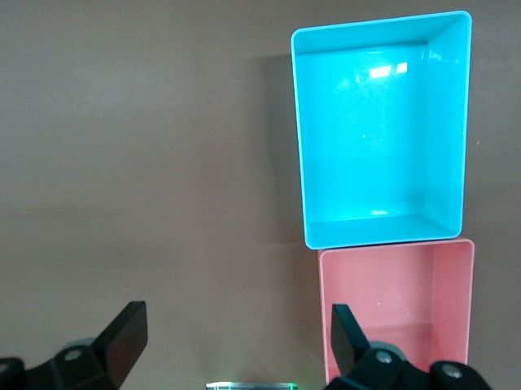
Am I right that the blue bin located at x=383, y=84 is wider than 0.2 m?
Yes

